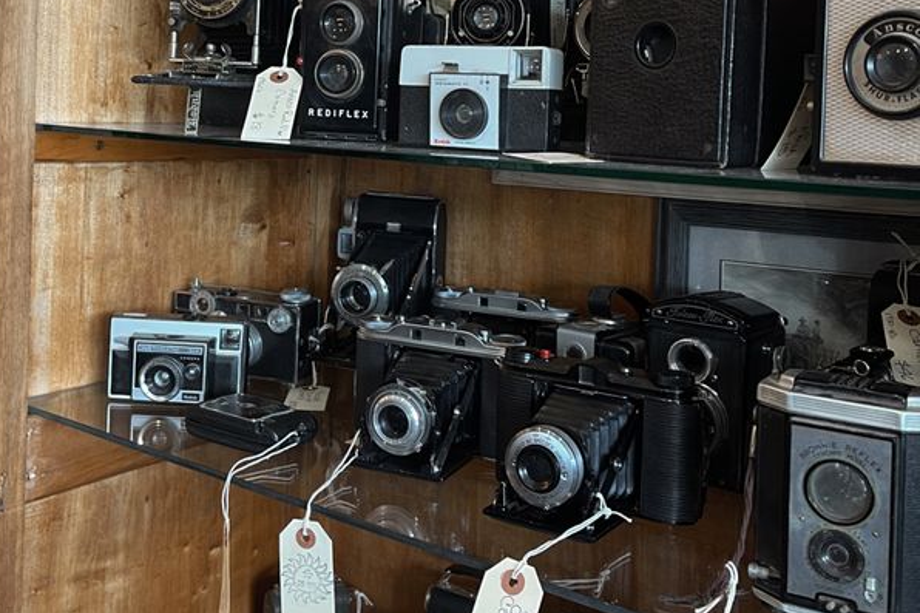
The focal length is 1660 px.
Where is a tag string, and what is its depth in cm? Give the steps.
Position in the image: (331, 479)
Opposite edges: (301, 530), (358, 431)
Apparent size = sqrt((358 - 301)^2 + (530 - 431)^2) = 114 px
True size: about 7.5 cm
Distance = focal length * true size / apparent size = 1660 * 7.5 / 114 = 109.2 cm
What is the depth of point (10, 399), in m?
1.208
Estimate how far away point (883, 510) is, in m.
0.844
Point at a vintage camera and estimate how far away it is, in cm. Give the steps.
Position in the image: (601, 443)
Opposite edges: (499, 434), (712, 443)
Apparent size = sqrt((712 - 499)^2 + (443 - 434)^2) = 213 px
True size: about 12.6 cm
Distance = focal length * true size / apparent size = 1660 * 12.6 / 213 = 98.2 cm
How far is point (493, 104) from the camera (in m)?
1.050
